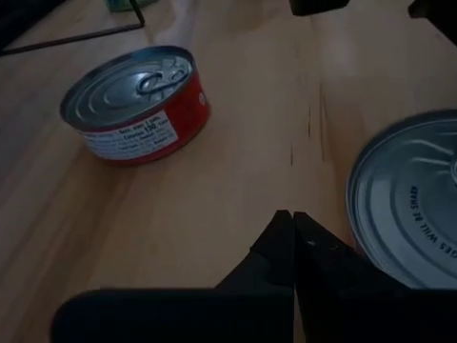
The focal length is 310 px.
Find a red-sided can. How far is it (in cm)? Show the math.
Location: (138, 105)
Endpoints: (78, 130), (200, 84)
Size in pixels = √((200 - 78)² + (130 - 84)²) = 130 px
True size ≈ 7.2 cm
Depth = focal length · true size / size in pixels = 310 · 7.2 / 130 = 17.2 cm
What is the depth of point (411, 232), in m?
0.093
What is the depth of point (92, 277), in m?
0.136
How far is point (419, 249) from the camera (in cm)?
9.0
